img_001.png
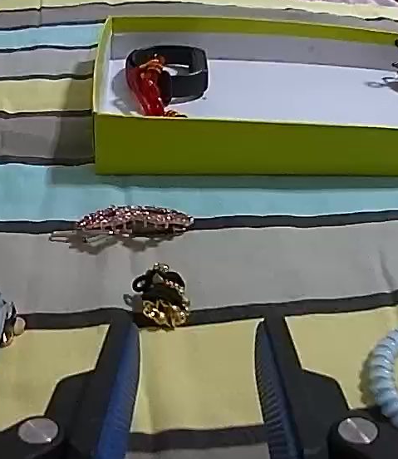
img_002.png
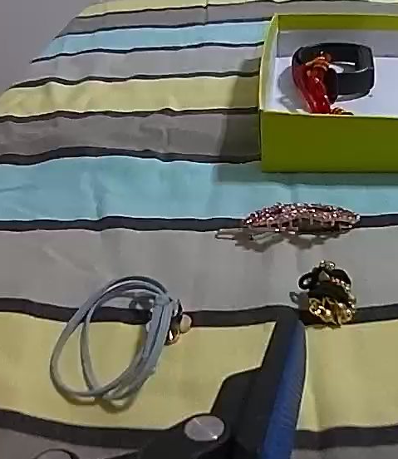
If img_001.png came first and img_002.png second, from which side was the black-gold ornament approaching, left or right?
left
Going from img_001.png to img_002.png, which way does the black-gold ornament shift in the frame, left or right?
right
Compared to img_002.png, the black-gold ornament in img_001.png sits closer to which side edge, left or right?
left
